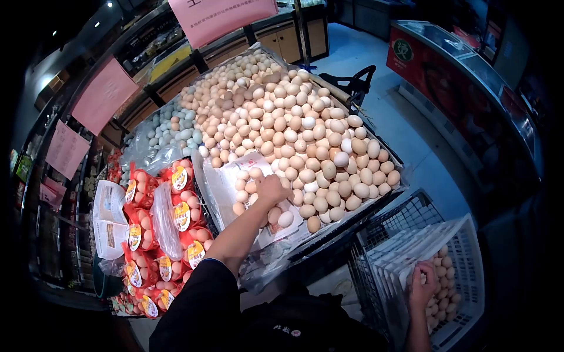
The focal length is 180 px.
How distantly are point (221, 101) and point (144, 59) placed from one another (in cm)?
303.7

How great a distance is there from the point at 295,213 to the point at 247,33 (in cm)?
183.0

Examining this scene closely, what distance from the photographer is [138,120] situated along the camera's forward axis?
4.642 feet

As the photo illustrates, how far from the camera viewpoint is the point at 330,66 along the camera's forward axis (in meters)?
1.98

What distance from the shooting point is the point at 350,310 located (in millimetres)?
973

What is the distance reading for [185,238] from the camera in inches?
18.84

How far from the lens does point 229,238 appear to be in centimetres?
34.5

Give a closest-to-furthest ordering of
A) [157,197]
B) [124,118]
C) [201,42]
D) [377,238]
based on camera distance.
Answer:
[201,42] → [157,197] → [377,238] → [124,118]

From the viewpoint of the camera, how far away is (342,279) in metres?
1.06

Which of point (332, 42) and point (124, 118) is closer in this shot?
point (124, 118)

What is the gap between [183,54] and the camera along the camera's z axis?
50.70 inches

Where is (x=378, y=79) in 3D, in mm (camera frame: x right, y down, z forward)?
(1064, -1036, 1663)

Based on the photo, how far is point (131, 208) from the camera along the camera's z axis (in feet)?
1.39

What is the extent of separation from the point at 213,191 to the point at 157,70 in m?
1.79

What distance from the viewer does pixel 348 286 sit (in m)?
1.02

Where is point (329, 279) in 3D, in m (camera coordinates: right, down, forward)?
(0.323, 0.778, 1.095)

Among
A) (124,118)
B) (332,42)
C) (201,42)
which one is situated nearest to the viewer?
(201,42)

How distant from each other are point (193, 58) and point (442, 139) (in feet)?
8.54

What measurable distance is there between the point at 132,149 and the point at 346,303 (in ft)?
5.54

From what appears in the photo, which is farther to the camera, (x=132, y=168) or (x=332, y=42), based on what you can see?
(x=332, y=42)

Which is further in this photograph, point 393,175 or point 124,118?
point 124,118

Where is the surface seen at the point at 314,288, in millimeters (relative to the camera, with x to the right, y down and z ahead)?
(213, 843, 1081)

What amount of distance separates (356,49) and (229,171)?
2.49 metres
